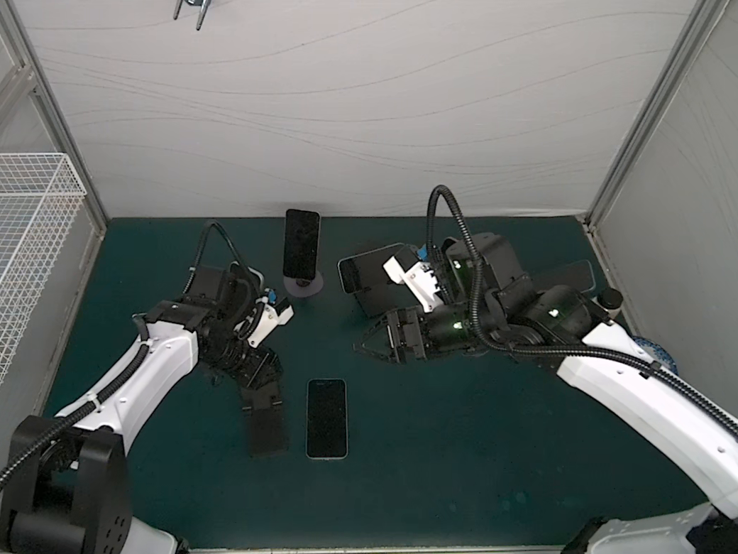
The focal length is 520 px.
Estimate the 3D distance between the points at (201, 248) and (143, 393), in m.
0.26
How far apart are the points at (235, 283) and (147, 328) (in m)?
0.17
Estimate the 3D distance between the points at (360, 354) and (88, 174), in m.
0.82
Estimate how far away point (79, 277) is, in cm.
118.9
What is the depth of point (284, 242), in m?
1.05
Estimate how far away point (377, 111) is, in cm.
106.6
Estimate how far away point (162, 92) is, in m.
1.01
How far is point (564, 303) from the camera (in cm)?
53.2
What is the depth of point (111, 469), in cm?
43.1
